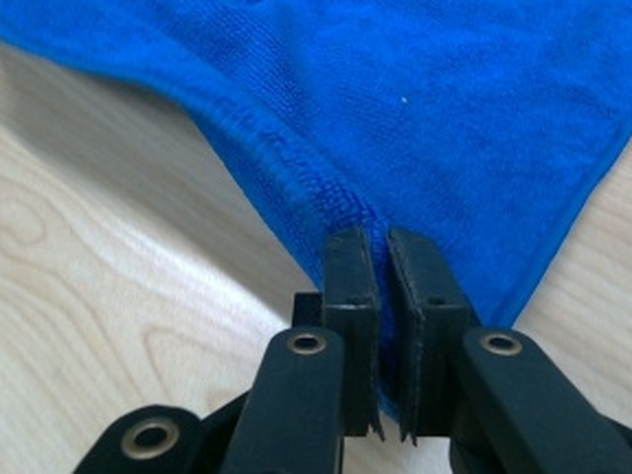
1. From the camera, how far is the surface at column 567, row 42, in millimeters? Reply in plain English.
Around 198 millimetres.
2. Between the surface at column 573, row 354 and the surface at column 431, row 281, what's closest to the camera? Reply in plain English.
That's the surface at column 431, row 281.
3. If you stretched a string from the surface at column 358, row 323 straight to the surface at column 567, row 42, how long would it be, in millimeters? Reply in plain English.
They're about 186 millimetres apart.
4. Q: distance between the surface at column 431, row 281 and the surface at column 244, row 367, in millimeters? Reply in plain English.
Somewhere around 73 millimetres.
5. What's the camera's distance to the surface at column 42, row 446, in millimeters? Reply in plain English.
Looks like 128 millimetres.
